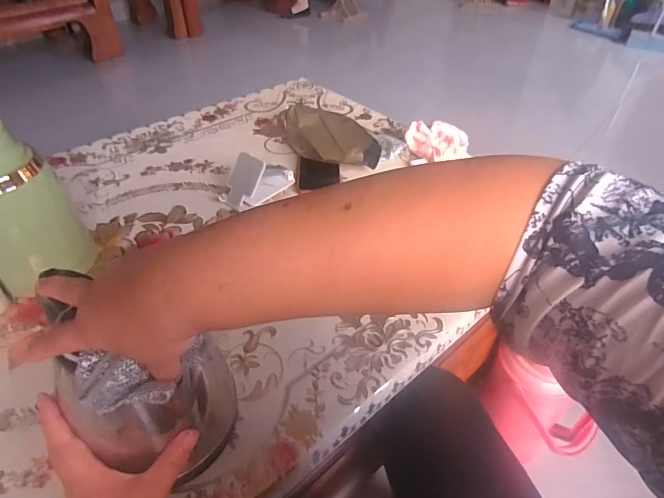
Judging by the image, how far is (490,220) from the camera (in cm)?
23.0

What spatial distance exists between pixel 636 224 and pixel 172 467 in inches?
14.71

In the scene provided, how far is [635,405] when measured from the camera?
7.30 inches

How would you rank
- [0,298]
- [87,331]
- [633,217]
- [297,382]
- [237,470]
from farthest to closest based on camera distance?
[0,298]
[297,382]
[237,470]
[87,331]
[633,217]

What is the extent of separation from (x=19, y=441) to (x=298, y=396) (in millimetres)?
292

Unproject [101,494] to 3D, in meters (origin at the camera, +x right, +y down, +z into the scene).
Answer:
(-0.183, 0.195, 0.342)

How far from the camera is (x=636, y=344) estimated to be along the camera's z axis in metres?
0.184

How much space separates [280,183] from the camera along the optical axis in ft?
2.583

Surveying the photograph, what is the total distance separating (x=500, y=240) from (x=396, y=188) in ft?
0.202

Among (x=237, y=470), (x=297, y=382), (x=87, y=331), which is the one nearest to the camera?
(x=87, y=331)

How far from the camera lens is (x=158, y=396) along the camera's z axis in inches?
12.22

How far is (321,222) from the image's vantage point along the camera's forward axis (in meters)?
0.245

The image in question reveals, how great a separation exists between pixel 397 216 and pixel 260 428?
0.334 meters

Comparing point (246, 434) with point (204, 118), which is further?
point (204, 118)

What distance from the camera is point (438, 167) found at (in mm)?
248

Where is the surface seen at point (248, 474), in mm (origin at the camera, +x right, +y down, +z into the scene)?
(-84, 227, 434)

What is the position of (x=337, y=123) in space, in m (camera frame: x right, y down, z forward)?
(0.012, -0.246, 0.847)

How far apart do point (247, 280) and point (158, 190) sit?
2.008ft

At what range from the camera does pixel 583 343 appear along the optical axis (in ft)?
0.670

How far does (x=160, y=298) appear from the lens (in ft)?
0.808

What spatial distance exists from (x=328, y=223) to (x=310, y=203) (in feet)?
0.059

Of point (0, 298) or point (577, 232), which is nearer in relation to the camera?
point (577, 232)

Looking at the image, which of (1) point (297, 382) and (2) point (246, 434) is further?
(1) point (297, 382)
